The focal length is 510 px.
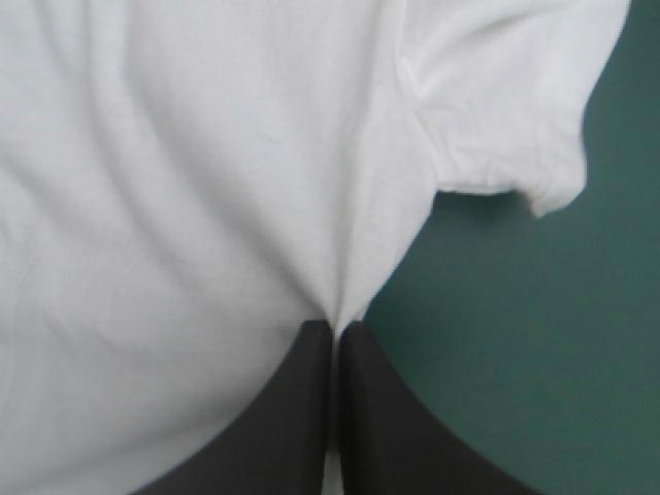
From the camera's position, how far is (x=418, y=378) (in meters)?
0.222

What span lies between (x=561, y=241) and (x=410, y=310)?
0.071m

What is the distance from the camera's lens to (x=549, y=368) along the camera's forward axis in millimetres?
220

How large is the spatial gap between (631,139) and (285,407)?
20.6 cm

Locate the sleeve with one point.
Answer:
(516, 112)

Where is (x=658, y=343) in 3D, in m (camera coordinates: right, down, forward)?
(0.140, 0.051, 0.218)

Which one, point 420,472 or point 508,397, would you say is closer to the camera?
point 420,472

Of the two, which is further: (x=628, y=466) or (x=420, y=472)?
(x=628, y=466)

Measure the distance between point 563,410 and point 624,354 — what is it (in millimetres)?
35

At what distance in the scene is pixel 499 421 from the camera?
220 mm

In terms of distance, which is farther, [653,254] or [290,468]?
[653,254]

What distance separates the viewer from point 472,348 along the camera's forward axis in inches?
8.72

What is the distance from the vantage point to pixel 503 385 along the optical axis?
221 millimetres

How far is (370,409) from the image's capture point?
0.081 metres

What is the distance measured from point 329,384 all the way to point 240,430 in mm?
32

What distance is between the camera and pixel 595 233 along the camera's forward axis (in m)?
0.221

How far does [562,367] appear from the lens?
22.0 centimetres

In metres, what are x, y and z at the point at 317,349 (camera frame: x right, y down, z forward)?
(-0.002, 0.025, 0.102)
